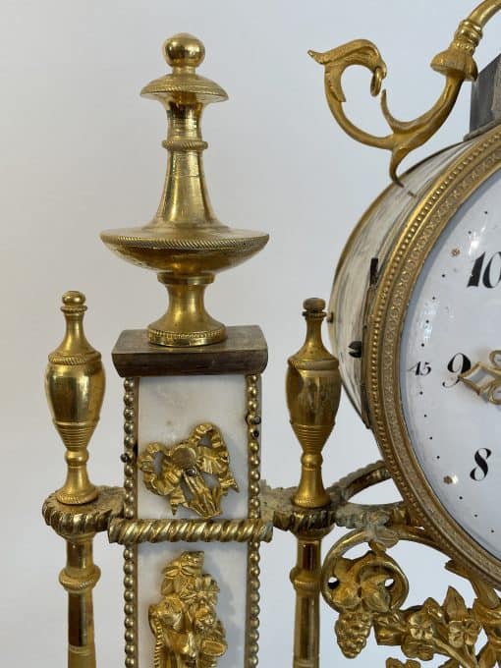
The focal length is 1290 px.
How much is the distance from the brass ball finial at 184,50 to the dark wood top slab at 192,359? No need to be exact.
around 88 millimetres

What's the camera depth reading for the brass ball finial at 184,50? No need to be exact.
around 367 millimetres

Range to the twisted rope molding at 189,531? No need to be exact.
around 377 millimetres

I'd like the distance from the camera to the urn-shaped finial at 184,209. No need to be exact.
around 370 millimetres

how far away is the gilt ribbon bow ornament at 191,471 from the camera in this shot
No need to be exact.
around 372 millimetres

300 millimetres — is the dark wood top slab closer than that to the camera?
no

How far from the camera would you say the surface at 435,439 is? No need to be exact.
around 361 millimetres

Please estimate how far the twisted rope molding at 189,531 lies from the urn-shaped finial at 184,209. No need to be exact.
around 94 millimetres

